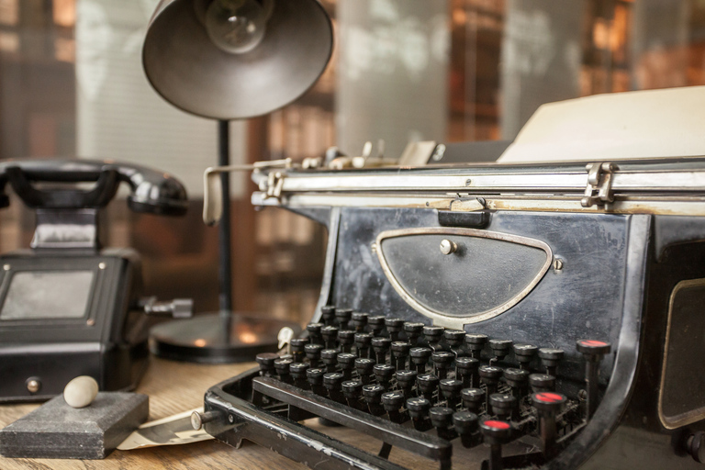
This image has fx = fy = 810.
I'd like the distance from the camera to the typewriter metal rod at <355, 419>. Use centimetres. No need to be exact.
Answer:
around 67 cm
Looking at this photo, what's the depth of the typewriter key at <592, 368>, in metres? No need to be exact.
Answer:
around 0.64 m
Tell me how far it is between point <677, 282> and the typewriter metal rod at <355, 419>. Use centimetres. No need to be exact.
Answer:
around 29 cm
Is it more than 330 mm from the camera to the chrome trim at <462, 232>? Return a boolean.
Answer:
true
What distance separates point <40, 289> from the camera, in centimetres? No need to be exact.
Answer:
around 95 cm
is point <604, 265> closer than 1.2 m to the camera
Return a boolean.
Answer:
true
